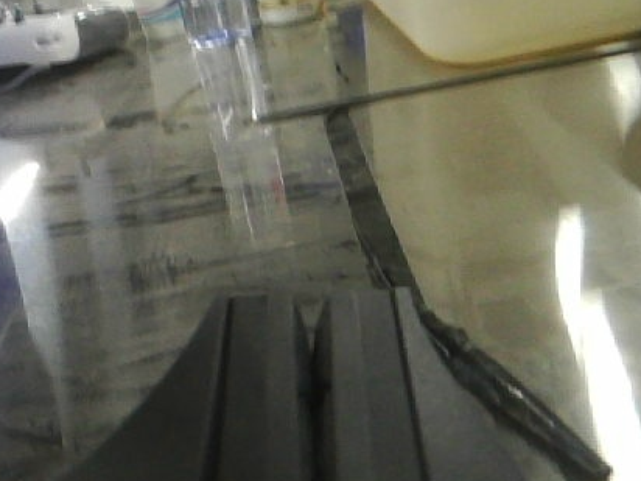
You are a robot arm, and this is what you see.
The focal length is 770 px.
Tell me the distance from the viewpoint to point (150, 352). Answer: approximately 0.279 m
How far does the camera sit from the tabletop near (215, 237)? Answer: approximately 0.350 m
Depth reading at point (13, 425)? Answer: approximately 0.256 m
